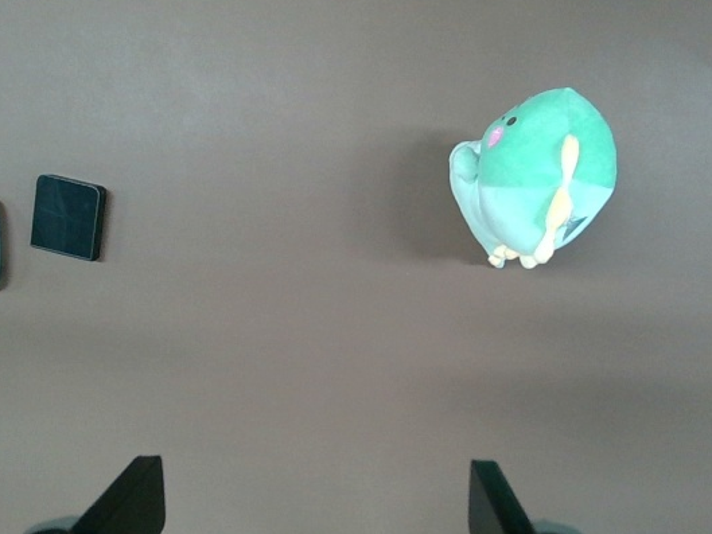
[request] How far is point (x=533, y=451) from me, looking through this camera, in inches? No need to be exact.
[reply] 24 inches
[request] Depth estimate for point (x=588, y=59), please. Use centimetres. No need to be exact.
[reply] 53 centimetres
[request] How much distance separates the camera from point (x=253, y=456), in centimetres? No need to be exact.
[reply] 62 centimetres
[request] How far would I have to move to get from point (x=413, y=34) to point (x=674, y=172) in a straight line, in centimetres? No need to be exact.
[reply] 31 centimetres
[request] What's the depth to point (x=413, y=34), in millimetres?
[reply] 538 millimetres
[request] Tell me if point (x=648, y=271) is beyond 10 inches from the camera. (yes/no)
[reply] yes
